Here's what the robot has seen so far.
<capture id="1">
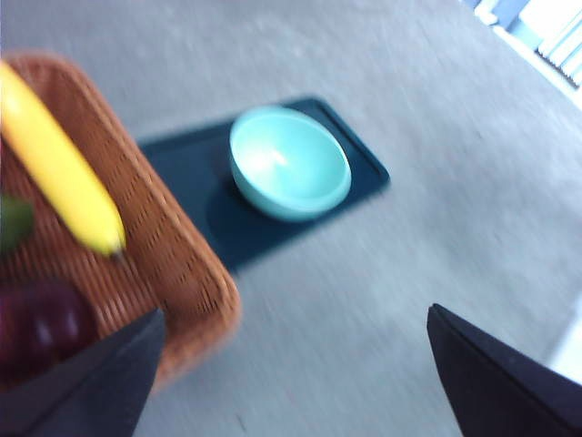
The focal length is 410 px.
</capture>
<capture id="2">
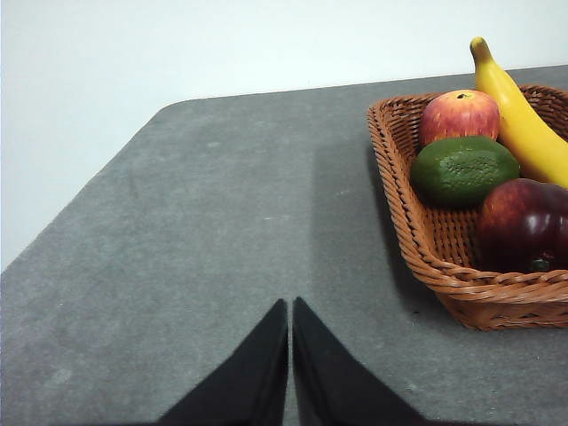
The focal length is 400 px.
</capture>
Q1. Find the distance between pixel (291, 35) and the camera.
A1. ~65.6cm

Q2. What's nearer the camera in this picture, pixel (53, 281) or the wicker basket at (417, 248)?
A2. The wicker basket at (417, 248)

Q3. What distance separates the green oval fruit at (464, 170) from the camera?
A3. ~30.8cm

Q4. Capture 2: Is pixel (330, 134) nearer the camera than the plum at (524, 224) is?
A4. No

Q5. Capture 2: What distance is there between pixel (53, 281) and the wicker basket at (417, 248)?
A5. ~28.4cm

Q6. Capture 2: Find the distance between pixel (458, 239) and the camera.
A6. ~30.3cm

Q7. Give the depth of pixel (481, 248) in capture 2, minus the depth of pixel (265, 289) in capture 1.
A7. -9.8cm

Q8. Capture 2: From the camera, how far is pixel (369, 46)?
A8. ~66.2cm

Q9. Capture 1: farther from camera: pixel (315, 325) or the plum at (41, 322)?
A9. Pixel (315, 325)

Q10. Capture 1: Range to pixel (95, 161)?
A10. ~34.9cm

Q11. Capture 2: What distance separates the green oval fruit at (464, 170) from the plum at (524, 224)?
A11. ~8.1cm

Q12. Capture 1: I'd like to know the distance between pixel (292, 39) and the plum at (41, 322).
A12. ~50.7cm

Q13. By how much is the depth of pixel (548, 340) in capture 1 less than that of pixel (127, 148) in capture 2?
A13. 9.6cm

